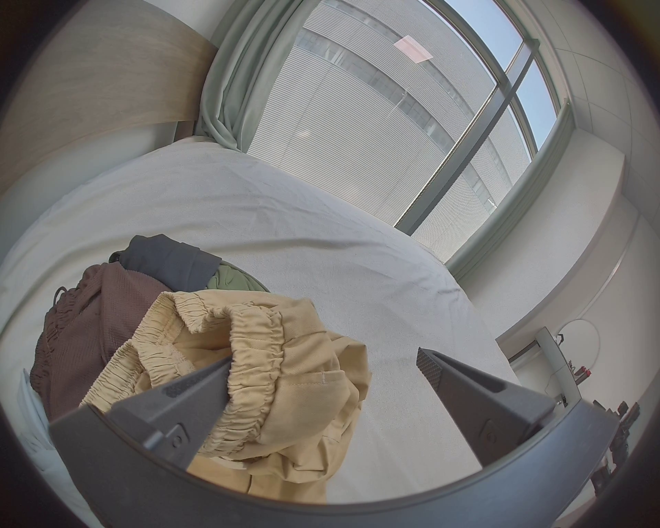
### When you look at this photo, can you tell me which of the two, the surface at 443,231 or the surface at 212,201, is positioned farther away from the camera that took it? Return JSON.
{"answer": "surface at 443,231"}

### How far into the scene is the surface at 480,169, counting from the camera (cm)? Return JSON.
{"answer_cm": 109.4}

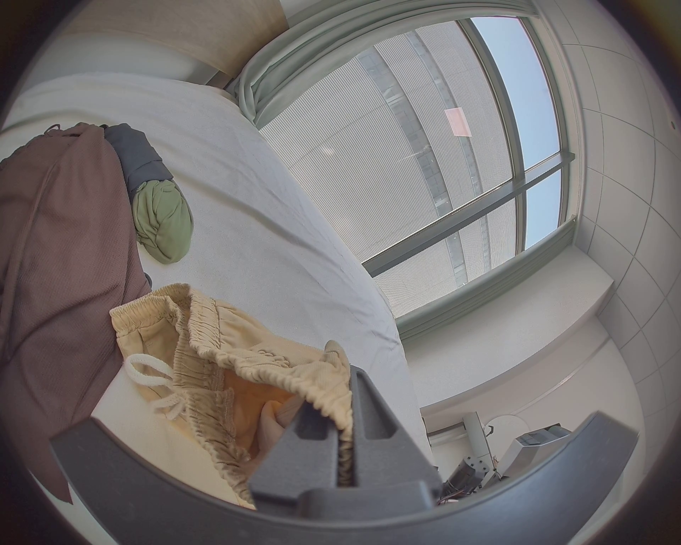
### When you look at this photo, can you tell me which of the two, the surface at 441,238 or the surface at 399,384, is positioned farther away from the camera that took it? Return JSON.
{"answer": "surface at 441,238"}

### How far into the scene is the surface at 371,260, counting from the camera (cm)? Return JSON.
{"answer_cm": 157.0}

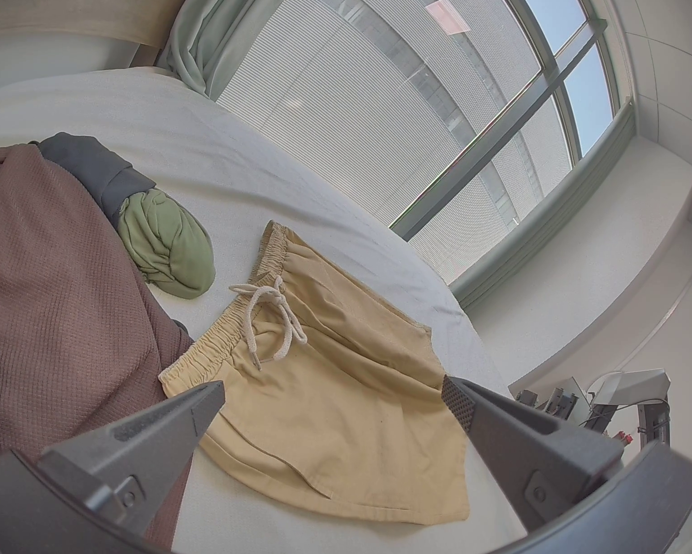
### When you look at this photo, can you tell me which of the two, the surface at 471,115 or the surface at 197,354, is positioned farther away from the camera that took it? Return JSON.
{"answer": "surface at 471,115"}

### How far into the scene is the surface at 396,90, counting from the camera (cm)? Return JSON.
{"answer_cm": 99.5}

